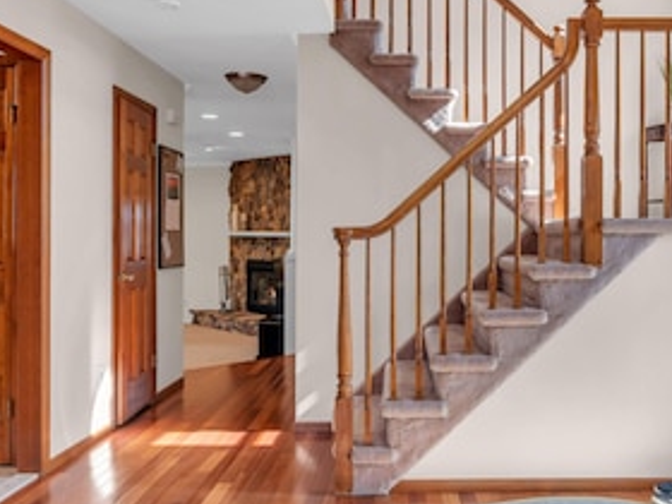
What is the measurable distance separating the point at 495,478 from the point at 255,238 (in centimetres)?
791

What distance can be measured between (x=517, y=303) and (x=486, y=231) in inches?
37.8

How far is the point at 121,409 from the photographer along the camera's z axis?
4.87 metres

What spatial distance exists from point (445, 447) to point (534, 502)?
1.51ft

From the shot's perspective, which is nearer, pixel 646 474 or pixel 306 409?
pixel 646 474

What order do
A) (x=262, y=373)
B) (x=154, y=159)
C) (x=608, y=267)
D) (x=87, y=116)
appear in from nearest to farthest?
(x=608, y=267) → (x=87, y=116) → (x=154, y=159) → (x=262, y=373)

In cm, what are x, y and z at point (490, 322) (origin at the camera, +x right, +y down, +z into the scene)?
(71, 32, 341)

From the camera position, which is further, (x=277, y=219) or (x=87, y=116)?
(x=277, y=219)

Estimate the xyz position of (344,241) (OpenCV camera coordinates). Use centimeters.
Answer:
(5, -5, 345)

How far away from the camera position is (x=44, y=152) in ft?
12.7

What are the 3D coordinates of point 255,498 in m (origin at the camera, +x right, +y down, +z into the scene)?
(-0.34, 1.09, 3.48)

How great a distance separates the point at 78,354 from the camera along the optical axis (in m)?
4.27

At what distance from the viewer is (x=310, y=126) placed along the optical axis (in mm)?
4408

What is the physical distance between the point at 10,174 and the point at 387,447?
2246 millimetres

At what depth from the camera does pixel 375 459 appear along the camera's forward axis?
3437 millimetres

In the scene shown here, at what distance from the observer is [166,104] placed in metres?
5.70

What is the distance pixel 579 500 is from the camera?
331 centimetres

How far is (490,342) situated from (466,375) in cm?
19

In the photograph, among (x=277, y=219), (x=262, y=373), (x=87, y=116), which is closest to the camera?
(x=87, y=116)

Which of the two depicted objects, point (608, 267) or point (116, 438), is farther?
point (116, 438)

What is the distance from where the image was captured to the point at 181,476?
12.5ft

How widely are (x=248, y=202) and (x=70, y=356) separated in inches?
280

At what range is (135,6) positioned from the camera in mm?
4019
